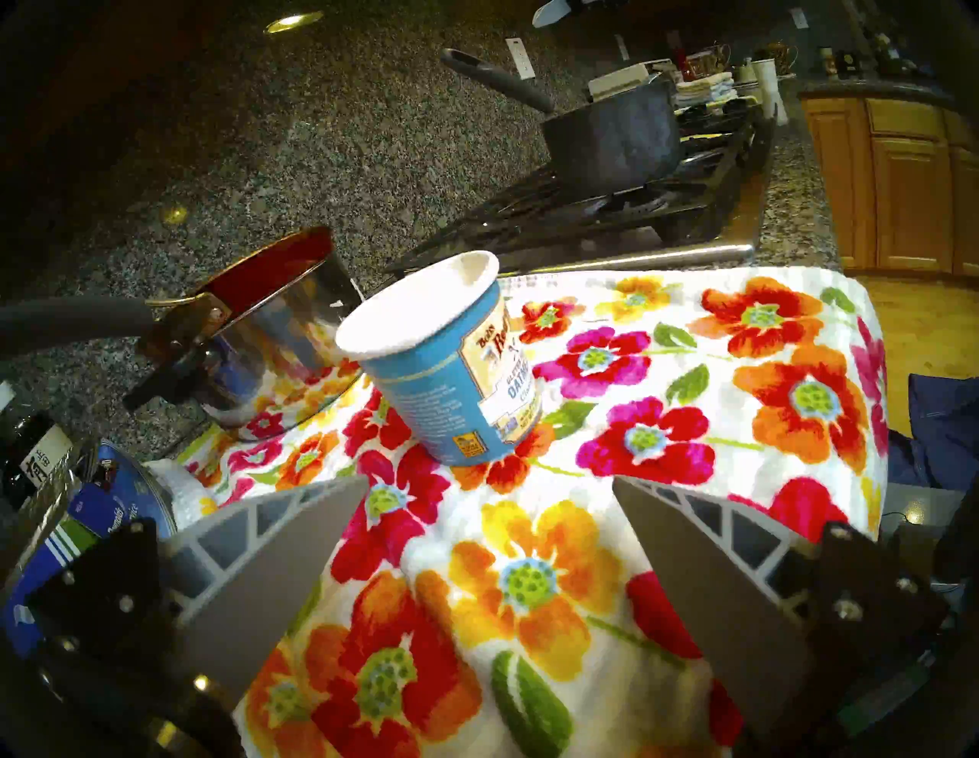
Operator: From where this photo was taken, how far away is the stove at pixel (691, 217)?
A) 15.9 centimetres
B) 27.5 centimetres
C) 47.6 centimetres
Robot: B
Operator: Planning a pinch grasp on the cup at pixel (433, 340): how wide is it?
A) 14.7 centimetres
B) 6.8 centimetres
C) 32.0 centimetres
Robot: B
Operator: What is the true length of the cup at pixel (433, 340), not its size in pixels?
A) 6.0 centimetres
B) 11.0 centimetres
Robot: B
